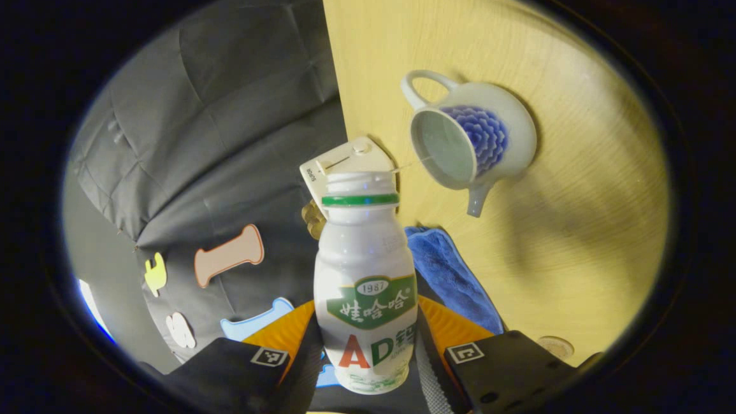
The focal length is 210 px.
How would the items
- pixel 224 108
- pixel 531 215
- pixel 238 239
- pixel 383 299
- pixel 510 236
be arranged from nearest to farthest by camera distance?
pixel 383 299, pixel 531 215, pixel 510 236, pixel 224 108, pixel 238 239

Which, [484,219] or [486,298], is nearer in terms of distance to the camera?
[484,219]

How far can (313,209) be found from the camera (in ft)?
1.52

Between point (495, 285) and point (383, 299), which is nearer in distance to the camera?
point (383, 299)

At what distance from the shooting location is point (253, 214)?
632 mm

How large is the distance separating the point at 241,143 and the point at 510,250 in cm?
76.2

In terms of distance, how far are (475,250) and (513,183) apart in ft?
0.55

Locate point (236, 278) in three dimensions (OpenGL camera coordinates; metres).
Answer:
(-0.406, -0.247, -0.507)

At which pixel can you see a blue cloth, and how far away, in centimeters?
(450, 277), 35.9 centimeters

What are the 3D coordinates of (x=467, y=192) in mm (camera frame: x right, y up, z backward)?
(137, 23, -260)

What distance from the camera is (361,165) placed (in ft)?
1.32

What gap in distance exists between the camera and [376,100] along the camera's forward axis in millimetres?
339

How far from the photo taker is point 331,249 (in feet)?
0.30

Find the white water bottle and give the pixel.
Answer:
(366, 283)

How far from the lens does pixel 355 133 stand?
20.91 inches

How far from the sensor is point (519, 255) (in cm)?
20.7

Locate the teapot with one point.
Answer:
(473, 140)

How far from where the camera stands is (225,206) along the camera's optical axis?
0.64 m

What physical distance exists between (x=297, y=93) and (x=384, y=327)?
27.83 inches
